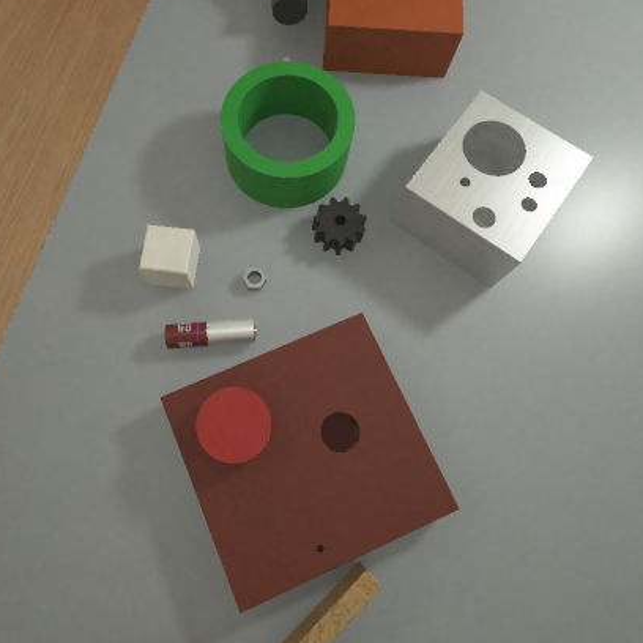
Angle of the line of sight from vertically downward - 16°
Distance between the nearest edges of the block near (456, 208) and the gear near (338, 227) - 2.2 cm
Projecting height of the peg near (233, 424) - 1.5 cm
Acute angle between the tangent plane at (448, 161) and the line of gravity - 90°
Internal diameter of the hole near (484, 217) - 1.6 cm
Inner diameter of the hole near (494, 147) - 4.6 cm
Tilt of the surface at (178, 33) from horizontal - 0°
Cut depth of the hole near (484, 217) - 1.1 cm
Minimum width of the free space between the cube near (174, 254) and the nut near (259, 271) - 3.8 cm
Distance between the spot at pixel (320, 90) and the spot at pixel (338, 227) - 10.8 cm
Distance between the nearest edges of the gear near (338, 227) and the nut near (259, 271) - 5.0 cm
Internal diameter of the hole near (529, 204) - 1.2 cm
